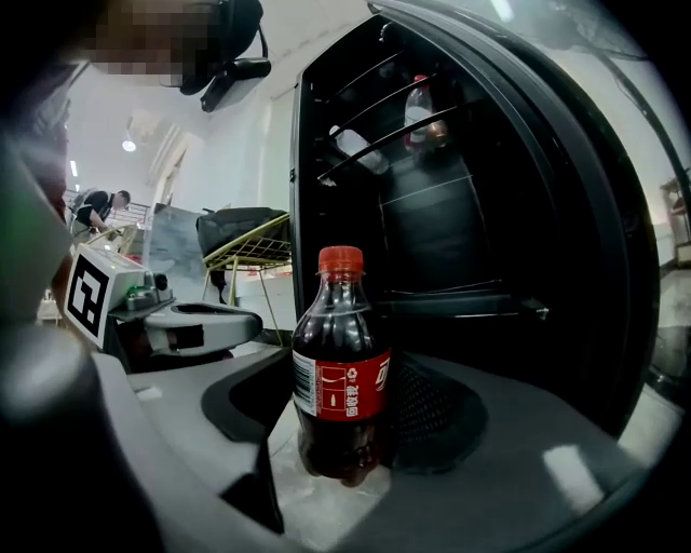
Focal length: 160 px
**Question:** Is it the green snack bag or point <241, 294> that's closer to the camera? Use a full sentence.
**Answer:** I can't spot any green snack bag.

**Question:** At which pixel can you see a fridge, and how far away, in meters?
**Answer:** <455, 215>, 0.372 metres

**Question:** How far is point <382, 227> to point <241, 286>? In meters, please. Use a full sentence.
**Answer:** As the crow flies, point <382, 227> to point <241, 286> is 0.984 metres.

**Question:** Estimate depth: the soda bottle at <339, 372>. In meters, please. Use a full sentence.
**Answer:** The depth of the soda bottle at <339, 372> is 0.067 metres.

